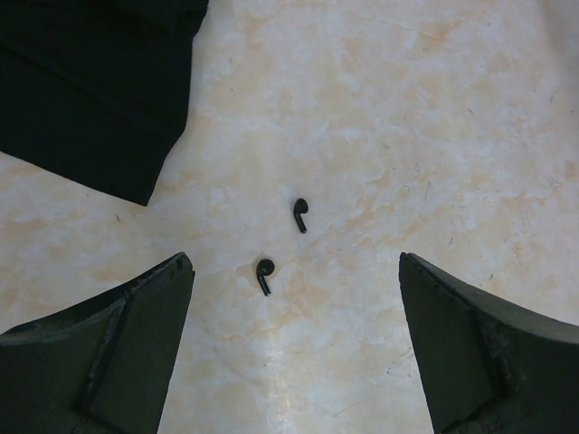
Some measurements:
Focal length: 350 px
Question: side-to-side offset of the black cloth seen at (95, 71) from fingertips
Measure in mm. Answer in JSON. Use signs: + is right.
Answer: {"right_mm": -180}

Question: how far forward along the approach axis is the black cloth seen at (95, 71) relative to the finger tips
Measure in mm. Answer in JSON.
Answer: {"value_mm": 216}

